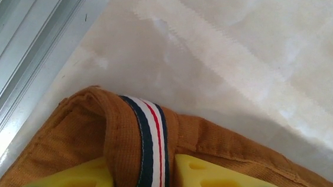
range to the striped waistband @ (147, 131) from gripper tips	0.025 metres
